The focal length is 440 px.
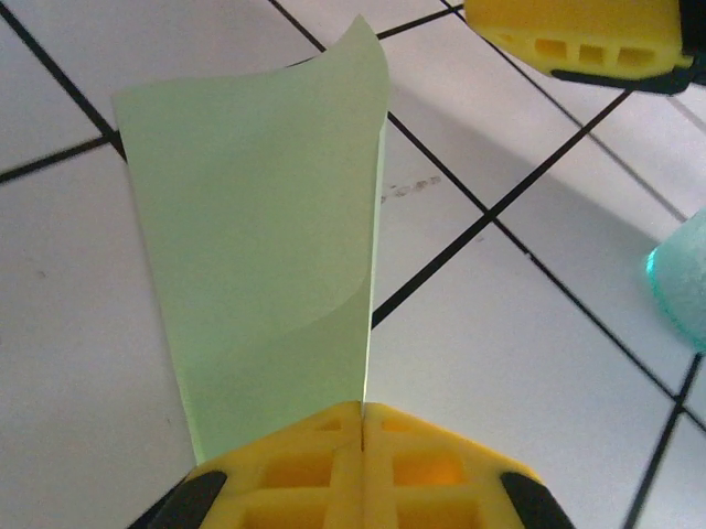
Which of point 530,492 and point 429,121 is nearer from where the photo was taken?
point 530,492

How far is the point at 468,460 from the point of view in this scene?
68 mm

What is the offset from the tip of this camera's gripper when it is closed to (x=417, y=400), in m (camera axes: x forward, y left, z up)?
(0.039, -0.019, -0.006)

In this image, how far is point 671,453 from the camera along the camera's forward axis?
15.2cm

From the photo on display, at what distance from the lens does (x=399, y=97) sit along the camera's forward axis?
0.639ft

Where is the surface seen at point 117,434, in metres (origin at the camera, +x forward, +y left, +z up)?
(0.104, 0.056, -0.041)

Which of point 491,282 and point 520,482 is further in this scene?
point 491,282

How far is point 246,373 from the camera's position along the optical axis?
0.121 metres

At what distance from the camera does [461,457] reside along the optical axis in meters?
0.068

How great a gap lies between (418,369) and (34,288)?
4.34 inches

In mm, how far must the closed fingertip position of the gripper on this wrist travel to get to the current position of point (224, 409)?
41

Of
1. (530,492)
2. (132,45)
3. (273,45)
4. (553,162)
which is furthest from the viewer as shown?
(553,162)

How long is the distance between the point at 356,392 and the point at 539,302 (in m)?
0.083

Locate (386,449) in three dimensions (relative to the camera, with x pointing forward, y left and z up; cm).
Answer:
(7.1, -0.6, -3.0)

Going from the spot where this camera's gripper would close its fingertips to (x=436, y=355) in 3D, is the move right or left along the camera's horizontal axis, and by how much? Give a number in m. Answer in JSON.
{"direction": "right", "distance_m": 0.026}

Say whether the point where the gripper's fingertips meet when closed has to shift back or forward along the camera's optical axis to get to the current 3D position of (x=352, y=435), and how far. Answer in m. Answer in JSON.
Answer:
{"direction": "back", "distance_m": 0.019}

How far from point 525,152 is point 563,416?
0.121 m

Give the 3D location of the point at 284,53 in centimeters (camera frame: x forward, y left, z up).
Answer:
(18.5, 2.9, 9.1)

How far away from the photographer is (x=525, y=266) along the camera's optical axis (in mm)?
172

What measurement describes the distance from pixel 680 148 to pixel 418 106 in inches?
6.78

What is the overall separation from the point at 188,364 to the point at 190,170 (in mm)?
65

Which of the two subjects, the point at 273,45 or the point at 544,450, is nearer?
the point at 544,450

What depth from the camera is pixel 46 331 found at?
0.360ft

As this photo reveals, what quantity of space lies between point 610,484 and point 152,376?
144mm

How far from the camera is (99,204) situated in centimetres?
12.9

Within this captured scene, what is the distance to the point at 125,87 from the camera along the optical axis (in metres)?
0.151

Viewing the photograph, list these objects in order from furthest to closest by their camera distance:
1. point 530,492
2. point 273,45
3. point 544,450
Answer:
point 273,45 → point 544,450 → point 530,492
